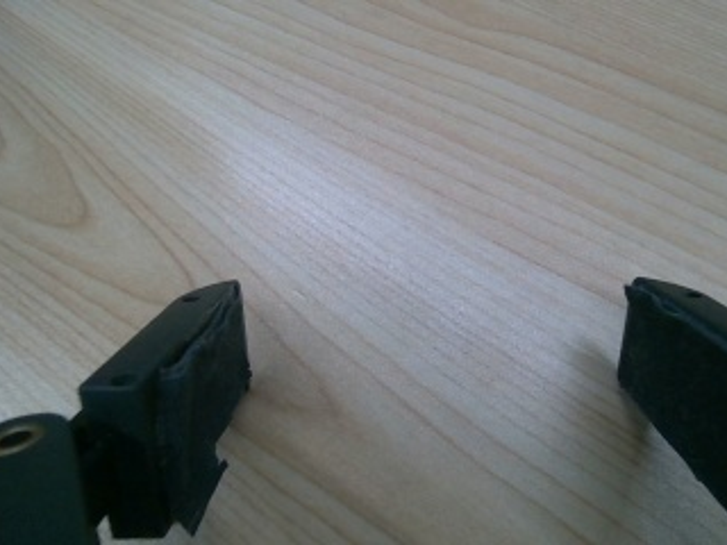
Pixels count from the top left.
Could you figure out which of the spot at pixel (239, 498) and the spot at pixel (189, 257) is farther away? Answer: spot at pixel (189, 257)
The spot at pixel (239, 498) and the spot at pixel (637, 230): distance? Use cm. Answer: 10.8
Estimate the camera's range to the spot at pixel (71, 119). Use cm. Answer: 14.5
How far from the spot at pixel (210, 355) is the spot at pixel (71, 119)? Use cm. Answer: 11.1
